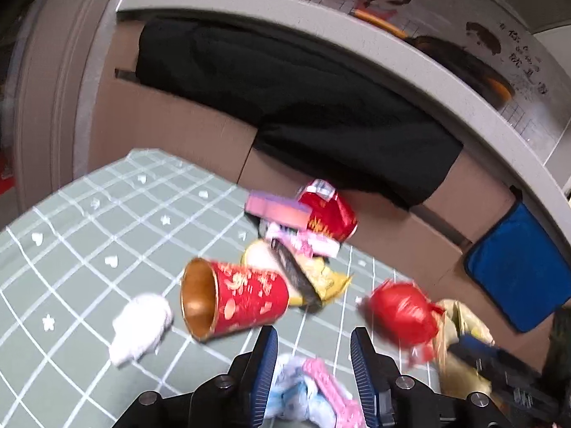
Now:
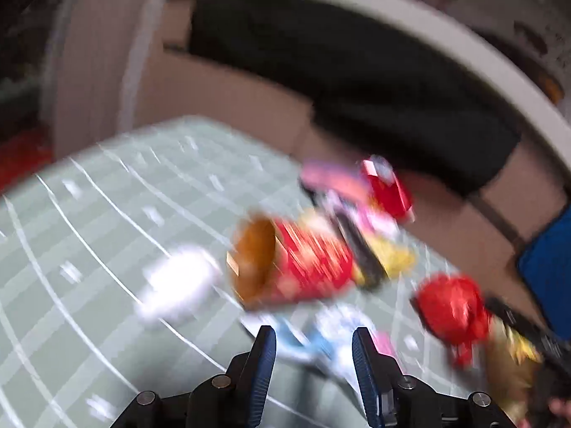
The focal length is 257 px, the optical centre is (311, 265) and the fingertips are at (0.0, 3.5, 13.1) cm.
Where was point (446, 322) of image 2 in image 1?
[403, 326]
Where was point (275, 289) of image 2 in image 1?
[222, 323]
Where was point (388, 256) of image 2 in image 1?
[325, 282]
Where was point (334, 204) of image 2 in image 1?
[275, 236]
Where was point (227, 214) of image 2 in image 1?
[180, 253]
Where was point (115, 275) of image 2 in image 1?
[83, 319]
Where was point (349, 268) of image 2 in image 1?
[289, 296]
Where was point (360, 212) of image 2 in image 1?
[301, 240]
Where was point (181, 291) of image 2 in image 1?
[141, 330]
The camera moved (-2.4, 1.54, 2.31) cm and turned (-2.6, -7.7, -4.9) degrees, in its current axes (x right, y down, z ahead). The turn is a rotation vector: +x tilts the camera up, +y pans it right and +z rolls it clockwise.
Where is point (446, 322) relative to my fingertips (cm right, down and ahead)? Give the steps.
Match in image 1: (403, 326)
Lens distortion: too large to triangulate
Estimated depth ≈ 24.9 cm
Right of the camera ≈ 14.8 cm
Down from the camera ≈ 6.2 cm
From the fingertips = (right, down, depth) - fingertips = (14.8, 6.2, 24.9) - (0.0, 3.5, 13.1) = (14.8, 2.7, 11.8) cm
Between the fingers? no
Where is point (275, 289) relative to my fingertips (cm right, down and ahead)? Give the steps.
Match in image 1: (222, 323)
Lens distortion: too large to triangulate
Estimated depth ≈ 16.1 cm
Right of the camera = (x - centre x) * depth / focal length = (275 - 311) * 16.1 / 257 = -2.3 cm
Down from the camera = (y - centre y) * depth / focal length = (289 - 265) * 16.1 / 257 = 1.5 cm
From the fingertips = (right, down, depth) - fingertips = (-2.3, 1.5, 16.1) - (0.0, 3.5, 13.1) = (-2.3, -2.0, 3.0) cm
Between the fingers? no
